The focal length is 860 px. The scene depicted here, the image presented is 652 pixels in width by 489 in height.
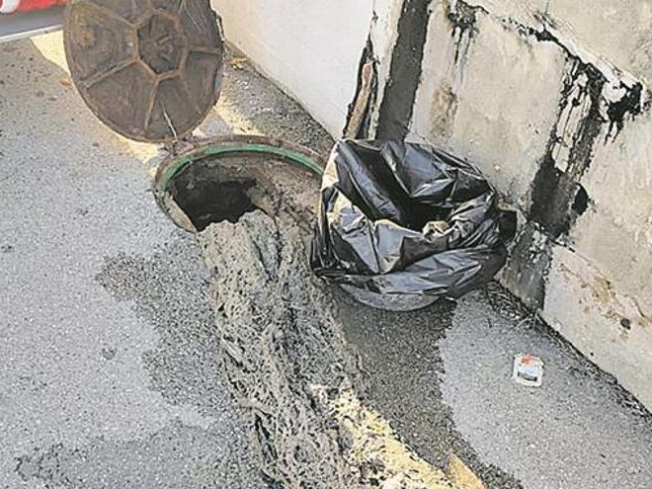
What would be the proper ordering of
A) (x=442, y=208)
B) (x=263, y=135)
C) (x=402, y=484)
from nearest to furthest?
(x=402, y=484) → (x=442, y=208) → (x=263, y=135)

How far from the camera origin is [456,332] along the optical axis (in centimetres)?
248

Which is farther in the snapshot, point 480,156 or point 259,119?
point 259,119

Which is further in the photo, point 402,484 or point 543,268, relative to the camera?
point 543,268

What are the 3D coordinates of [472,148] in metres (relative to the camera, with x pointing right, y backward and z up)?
(0.43, -2.55, 0.28)

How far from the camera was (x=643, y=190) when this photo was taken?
2.11m

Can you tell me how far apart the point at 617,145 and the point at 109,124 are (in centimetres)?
158

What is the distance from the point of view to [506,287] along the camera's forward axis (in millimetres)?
2633

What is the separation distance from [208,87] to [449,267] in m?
1.17

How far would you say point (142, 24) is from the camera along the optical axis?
2798mm

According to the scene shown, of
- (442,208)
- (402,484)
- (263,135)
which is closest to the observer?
(402,484)

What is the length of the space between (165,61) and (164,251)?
0.71 m

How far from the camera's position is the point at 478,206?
2333 mm

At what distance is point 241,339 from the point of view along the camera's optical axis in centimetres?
232

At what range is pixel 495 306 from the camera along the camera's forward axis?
2578mm

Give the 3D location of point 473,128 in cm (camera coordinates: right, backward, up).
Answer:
(43, -252, 34)

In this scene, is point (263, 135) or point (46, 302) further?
point (263, 135)

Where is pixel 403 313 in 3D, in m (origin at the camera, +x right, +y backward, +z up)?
(0.22, -2.50, -0.20)

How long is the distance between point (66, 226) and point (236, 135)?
0.67 meters

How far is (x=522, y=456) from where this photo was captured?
7.13ft

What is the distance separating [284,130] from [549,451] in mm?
1505

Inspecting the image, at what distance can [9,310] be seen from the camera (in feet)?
7.71

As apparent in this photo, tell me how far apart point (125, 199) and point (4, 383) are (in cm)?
78
